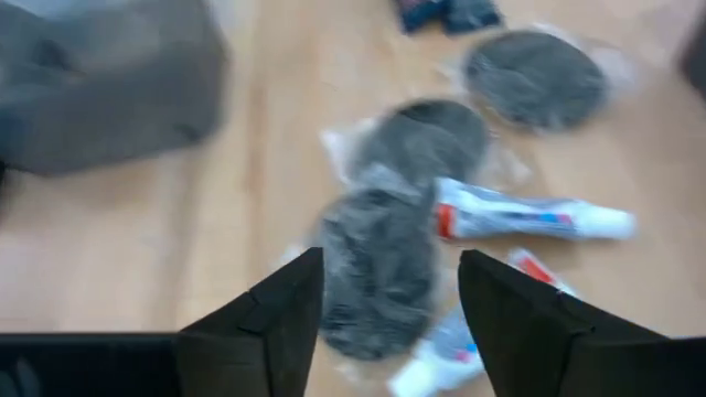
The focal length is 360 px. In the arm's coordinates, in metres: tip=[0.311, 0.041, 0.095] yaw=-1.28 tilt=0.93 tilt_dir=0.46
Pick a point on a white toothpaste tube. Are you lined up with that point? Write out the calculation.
White toothpaste tube: pixel (479, 213)
Spot straight below the gripper: (413, 324)
Gap right in the image ≈ 0.041 m
Gap up in the image ≈ 0.053 m
Image right, in the arm's axes = (cos(yaw), sin(yaw)) = (cos(-1.28), sin(-1.28)) = (0.287, -0.958)
Image up, in the arm's axes = (-sin(yaw), cos(yaw)) = (0.958, 0.287)
Move = gap right × image right + gap up × image up = 0.041 × (0.287, -0.958) + 0.053 × (0.958, 0.287) = (0.063, -0.024) m
Target = tip + move = (0.311, 0.041) + (0.063, -0.024) = (0.374, 0.017) m
Length of the move = √(0.063² + (-0.024)²) = 0.067 m
Lined up (within 0.02 m)? 0.067 ≥ 0.02, so no
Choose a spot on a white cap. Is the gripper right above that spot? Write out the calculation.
White cap: pixel (410, 375)
Spot straight below the gripper: (413, 324)
Gap right in the image ≈ -0.003 m
Gap up in the image ≈ -0.024 m
Image right, in the arm's axes = (cos(yaw), sin(yaw)) = (cos(-1.28), sin(-1.28)) = (0.287, -0.958)
Image up, in the arm's axes = (-sin(yaw), cos(yaw)) = (0.958, 0.287)
Move = gap right × image right + gap up × image up = -0.003 × (0.287, -0.958) + (-0.024) × (0.958, 0.287) = (-0.024, -0.004) m
Target = tip + move = (0.311, 0.041) + (-0.024, -0.004) = (0.287, 0.037) m
Length of the move = √((-0.024)² + (-0.004)²) = 0.024 m
Lined up (within 0.02 m)? 0.024 ≥ 0.02, so no
